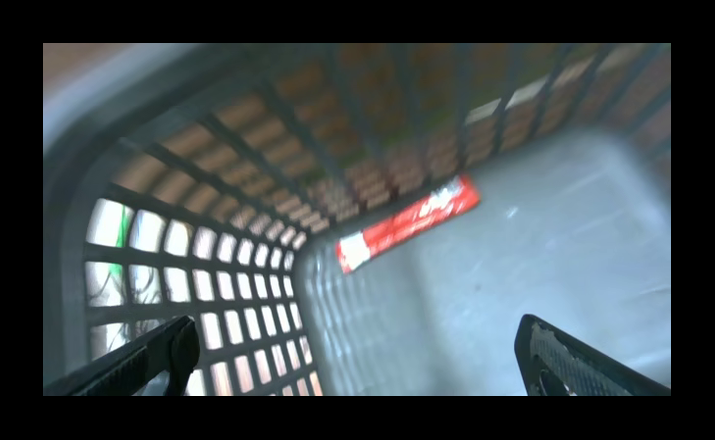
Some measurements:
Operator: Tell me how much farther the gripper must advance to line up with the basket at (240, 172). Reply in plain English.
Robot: To be level with the basket at (240, 172), the gripper must still advance 4.9 inches.
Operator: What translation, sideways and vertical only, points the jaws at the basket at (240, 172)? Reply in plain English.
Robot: The horizontal and vertical correction to target the basket at (240, 172) is 2.9 inches left and 0.4 inches up.
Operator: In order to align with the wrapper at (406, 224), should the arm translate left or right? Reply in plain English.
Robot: Relative to my fingers, the wrapper at (406, 224) is on my right.
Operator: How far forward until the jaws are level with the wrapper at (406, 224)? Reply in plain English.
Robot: Only counting the approach direction, the wrapper at (406, 224) is forward of the fingertip plane by 8.8 inches.
